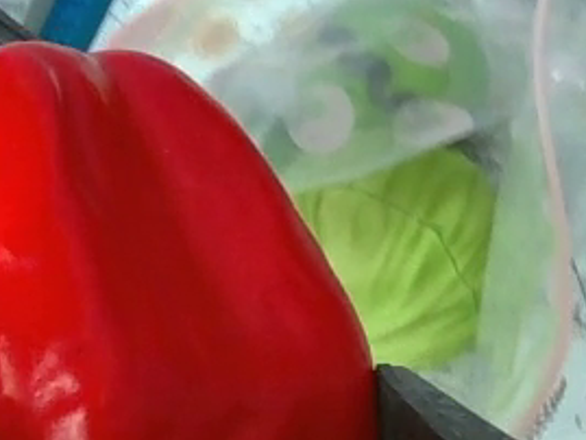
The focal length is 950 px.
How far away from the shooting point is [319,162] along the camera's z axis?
1.070ft

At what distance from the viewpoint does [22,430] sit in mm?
114

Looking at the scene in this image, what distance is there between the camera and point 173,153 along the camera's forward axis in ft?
0.469

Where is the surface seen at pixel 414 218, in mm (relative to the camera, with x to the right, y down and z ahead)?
(41, 0, 347)

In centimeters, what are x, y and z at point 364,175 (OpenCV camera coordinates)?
(2.3, -1.5, 33.6)

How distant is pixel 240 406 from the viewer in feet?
0.404

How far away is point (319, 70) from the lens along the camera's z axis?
1.058ft

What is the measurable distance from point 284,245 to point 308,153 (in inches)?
7.24

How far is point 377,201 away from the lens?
348 mm

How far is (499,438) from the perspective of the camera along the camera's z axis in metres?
0.111

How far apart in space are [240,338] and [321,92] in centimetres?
20.3

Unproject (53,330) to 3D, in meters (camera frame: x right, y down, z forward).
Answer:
(-0.030, 0.014, 0.115)

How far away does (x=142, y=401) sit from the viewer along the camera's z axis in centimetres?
11.5

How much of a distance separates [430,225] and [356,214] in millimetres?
26

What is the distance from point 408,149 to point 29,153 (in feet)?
0.721

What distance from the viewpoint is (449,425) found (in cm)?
11.5

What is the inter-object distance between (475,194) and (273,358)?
24.2 cm
